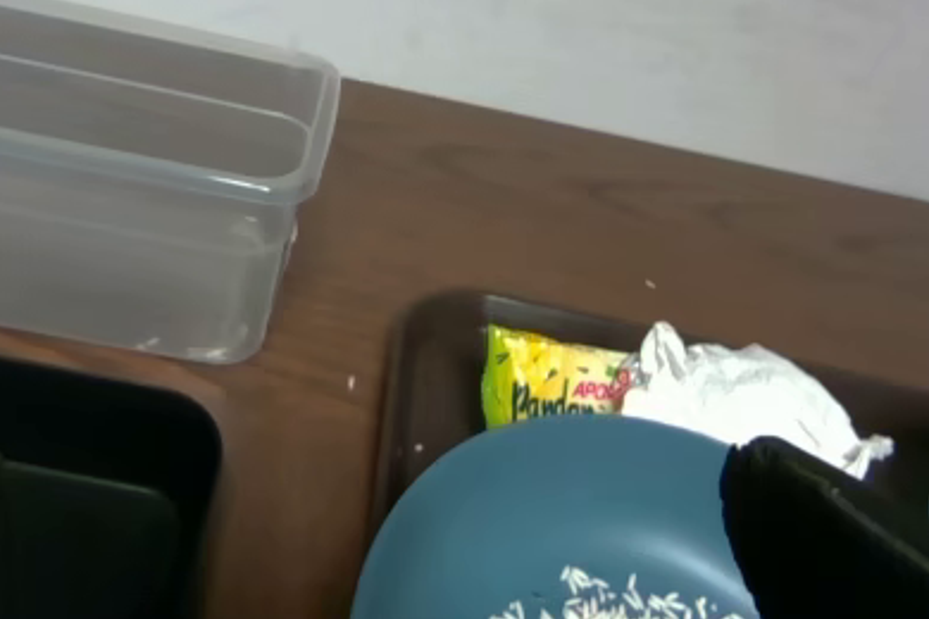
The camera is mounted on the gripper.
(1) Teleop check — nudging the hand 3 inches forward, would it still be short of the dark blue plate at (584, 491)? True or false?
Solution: true
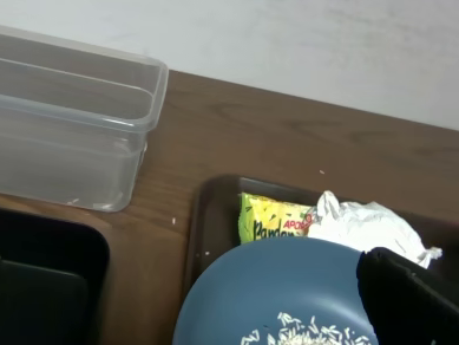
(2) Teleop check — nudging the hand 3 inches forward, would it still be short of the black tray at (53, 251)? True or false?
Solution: true
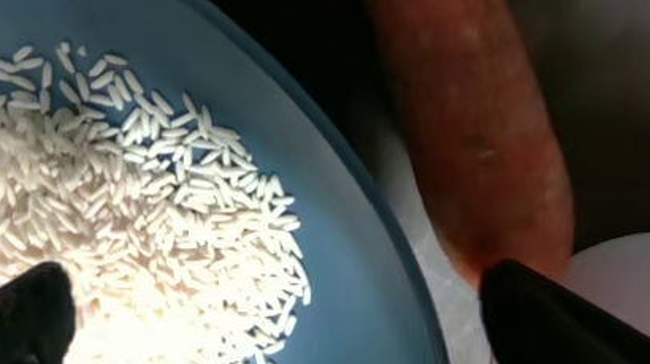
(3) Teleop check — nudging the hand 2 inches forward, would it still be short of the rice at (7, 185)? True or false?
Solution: false
